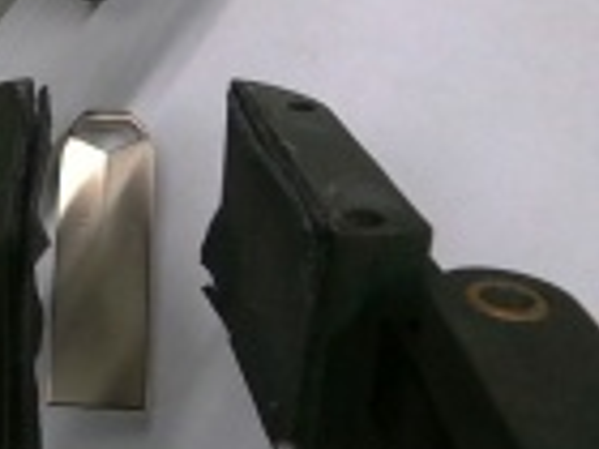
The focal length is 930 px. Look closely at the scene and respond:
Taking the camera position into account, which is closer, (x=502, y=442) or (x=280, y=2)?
(x=502, y=442)

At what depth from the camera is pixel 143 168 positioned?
0.122 metres

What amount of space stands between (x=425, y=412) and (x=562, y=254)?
66 millimetres

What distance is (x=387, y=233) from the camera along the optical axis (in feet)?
0.242

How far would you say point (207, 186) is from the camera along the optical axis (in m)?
0.126

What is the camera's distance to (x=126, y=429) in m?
0.115

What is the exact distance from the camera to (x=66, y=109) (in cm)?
12.5

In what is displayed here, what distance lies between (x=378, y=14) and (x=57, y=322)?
64mm

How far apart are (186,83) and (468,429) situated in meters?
0.076

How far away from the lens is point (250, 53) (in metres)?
0.133

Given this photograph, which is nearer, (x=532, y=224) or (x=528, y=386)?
(x=528, y=386)

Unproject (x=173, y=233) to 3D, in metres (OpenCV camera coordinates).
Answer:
(-0.017, 0.001, 0.123)

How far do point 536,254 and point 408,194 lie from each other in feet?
0.059

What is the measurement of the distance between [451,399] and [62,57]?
3.16 inches

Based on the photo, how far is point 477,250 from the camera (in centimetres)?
13.2

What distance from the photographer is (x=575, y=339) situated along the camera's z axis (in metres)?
0.072

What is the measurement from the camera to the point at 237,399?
11.9 centimetres

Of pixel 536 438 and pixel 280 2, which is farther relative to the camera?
pixel 280 2

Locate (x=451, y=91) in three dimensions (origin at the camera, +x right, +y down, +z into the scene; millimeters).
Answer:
(20, -19, 138)

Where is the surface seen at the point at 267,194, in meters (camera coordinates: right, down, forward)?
(-0.003, -0.003, 0.085)

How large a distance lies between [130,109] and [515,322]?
0.231ft
